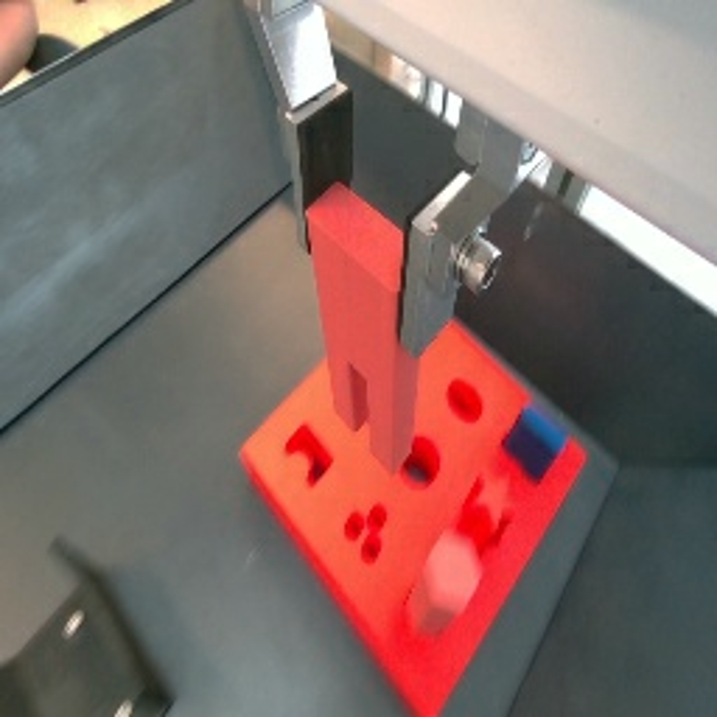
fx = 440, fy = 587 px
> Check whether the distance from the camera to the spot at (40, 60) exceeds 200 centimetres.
no
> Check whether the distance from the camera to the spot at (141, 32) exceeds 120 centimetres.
no
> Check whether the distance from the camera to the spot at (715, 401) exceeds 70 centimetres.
no
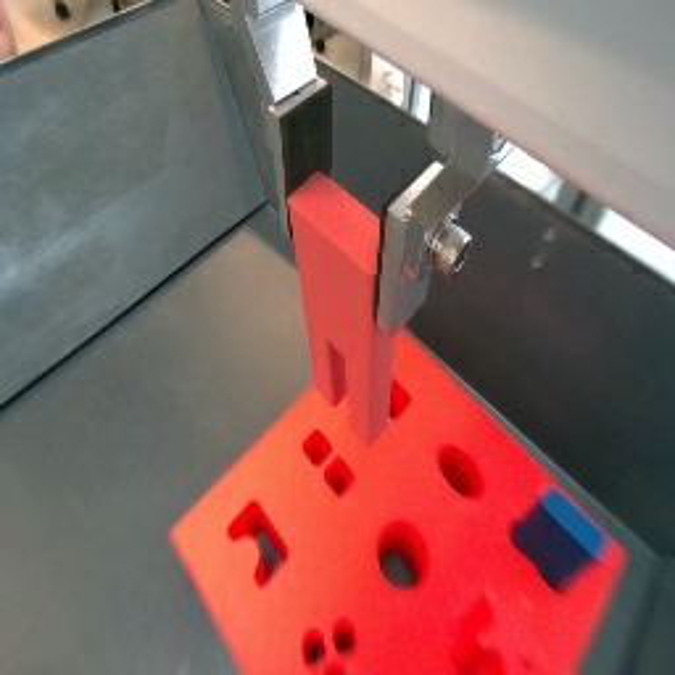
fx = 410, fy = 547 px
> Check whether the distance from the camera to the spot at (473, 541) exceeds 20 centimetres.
yes
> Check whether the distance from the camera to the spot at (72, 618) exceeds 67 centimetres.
no
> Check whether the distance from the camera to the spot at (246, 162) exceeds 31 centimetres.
yes
